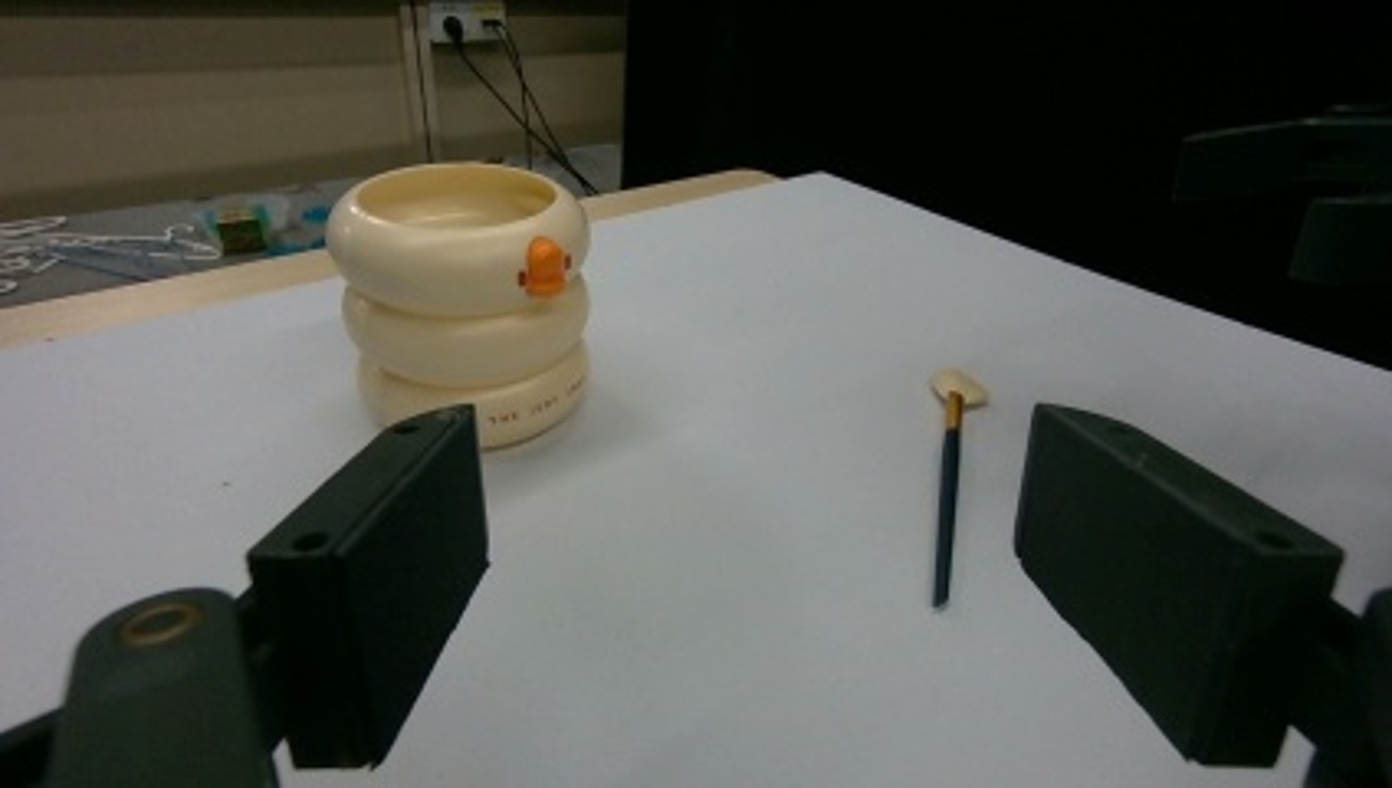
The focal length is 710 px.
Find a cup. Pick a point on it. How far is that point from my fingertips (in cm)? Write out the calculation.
Where the fingertips would meet: pixel (760, 435), depth ~ 11.2 cm
Cup: pixel (461, 297), depth ~ 25.7 cm
Ahead = object depth - fingertip depth = 25.7 - 11.2 = 14.5 cm
Right of the fingertips ~ -9.4 cm
Down from the fingertips ~ -4.1 cm
Total distance = sqrt(ahead**2 + right**2 + down**2) = sqrt(14.5**2 + (-9.4)**2 + (-4.1)**2) = 17.8 cm
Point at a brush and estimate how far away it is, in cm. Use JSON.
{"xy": [950, 484], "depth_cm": 30.3}
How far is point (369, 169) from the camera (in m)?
1.550
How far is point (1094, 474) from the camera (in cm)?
8.8
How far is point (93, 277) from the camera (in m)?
1.751
